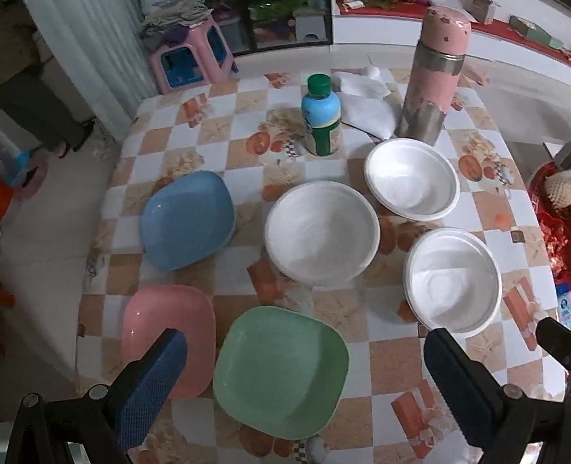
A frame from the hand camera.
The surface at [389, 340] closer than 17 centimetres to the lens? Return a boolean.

false

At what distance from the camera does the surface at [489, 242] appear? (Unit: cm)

32.2 centimetres

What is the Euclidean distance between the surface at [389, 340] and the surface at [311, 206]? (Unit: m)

0.192 metres

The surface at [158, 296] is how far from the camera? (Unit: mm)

336 millimetres

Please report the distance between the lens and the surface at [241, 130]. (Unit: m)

0.467 metres

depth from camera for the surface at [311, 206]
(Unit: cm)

35.8 centimetres

